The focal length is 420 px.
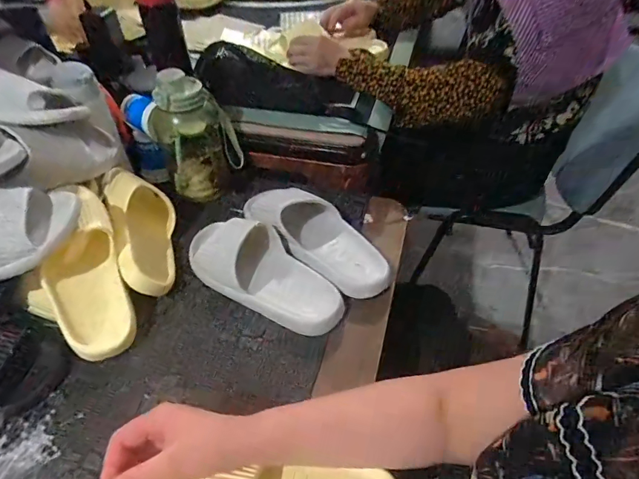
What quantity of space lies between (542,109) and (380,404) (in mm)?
675

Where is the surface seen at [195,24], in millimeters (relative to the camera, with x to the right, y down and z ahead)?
(-347, -604, 1176)

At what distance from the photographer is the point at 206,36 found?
1.200 metres

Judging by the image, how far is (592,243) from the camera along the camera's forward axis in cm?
156.3

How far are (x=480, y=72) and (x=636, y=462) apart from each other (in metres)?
0.615

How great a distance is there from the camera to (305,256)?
62.1cm

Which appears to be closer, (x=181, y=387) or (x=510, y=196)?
(x=181, y=387)

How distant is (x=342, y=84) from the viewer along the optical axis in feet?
2.677

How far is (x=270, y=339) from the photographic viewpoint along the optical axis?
546 mm

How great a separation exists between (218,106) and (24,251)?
0.375 metres

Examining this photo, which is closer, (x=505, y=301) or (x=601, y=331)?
(x=601, y=331)

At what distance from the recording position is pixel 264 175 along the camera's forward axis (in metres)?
0.796

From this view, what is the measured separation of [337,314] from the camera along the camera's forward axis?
1.838 feet

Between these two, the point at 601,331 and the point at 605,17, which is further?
the point at 605,17

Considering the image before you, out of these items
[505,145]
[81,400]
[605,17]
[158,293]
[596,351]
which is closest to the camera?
[596,351]

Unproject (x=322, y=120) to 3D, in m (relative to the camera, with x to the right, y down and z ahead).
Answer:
(0.005, -0.212, 0.744)

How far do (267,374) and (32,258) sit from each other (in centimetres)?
31.4

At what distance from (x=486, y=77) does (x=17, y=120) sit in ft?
2.294

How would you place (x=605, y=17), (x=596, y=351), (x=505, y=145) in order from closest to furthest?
(x=596, y=351)
(x=605, y=17)
(x=505, y=145)

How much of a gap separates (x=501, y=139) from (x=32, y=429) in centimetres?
88.6

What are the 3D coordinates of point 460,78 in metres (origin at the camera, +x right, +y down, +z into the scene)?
(0.238, -0.272, 0.710)

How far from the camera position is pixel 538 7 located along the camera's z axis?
26.24 inches

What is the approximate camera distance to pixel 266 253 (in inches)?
23.62
